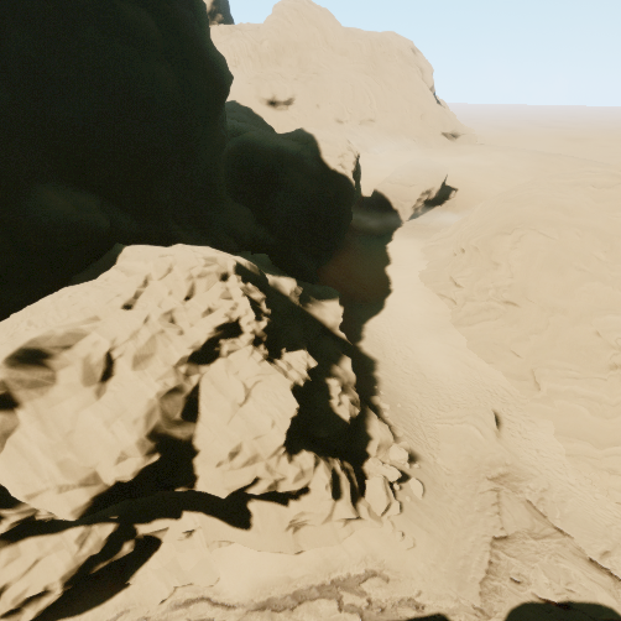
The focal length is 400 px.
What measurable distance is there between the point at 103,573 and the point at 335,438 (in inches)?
448

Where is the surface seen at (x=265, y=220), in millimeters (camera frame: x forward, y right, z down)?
(38573, -4308, -8682)

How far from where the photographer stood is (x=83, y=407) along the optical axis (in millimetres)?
12356

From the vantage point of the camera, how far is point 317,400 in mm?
19067

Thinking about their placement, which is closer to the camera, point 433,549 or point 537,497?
point 433,549

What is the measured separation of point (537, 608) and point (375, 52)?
278ft

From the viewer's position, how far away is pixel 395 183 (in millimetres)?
52660

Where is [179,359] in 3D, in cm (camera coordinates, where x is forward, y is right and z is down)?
(1507, -490, 185)

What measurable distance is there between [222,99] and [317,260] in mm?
16250

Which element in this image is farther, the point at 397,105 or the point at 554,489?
the point at 397,105

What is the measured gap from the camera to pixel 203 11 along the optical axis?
30.1 m

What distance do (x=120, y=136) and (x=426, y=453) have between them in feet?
83.8

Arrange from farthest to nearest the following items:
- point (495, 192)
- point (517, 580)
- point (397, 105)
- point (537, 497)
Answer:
point (397, 105)
point (495, 192)
point (537, 497)
point (517, 580)

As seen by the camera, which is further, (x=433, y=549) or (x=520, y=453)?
(x=520, y=453)

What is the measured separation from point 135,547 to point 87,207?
682 inches

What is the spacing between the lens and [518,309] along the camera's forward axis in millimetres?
27390

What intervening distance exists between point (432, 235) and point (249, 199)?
833 inches

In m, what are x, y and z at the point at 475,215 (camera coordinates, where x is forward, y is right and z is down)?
(35.56, 15.03, -8.58)

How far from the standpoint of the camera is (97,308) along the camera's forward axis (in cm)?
1487

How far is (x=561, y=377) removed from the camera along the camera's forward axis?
2381 cm

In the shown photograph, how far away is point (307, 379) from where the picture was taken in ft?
61.6

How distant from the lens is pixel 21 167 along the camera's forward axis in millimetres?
21857

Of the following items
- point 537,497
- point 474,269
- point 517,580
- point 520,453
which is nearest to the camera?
point 517,580
